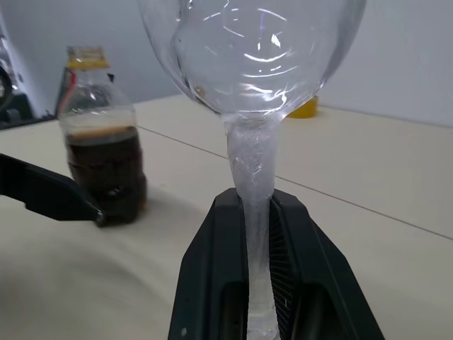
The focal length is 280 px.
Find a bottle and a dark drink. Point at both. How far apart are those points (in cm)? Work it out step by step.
Bottle: pixel (96, 115), depth: about 24.6 cm
Dark drink: pixel (104, 156), depth: about 24.8 cm
Offset in the image plane: about 3.8 cm
Depth offset = 24.8 - 24.6 = 0.2 cm
Distance = sqrt(offset in the image plane^2 + depth offset^2) = sqrt(3.8^2 + 0.2^2) = 3.8 cm
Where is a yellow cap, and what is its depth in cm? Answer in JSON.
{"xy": [83, 58], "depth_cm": 24.4}
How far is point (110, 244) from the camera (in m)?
0.246
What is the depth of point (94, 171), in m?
0.249
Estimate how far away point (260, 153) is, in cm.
8.7
